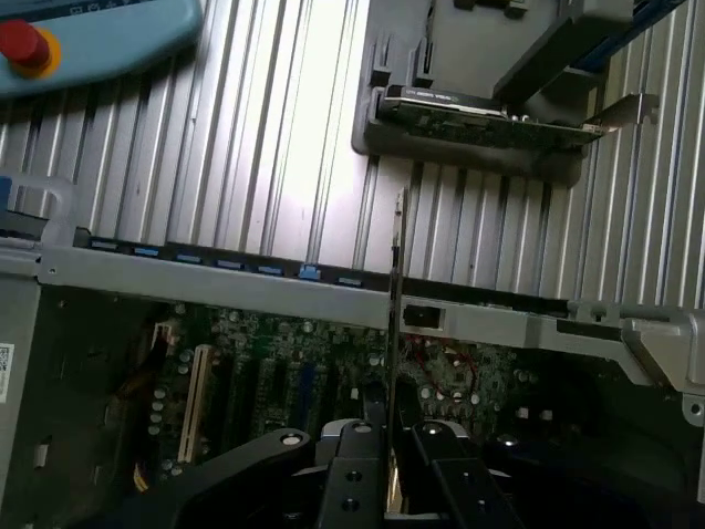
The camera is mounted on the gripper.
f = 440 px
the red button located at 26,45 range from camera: 31 cm.
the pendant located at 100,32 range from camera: 33 cm.
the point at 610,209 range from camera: 39 cm.
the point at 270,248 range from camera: 36 cm.
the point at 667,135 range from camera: 41 cm.
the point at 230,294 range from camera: 19 cm.
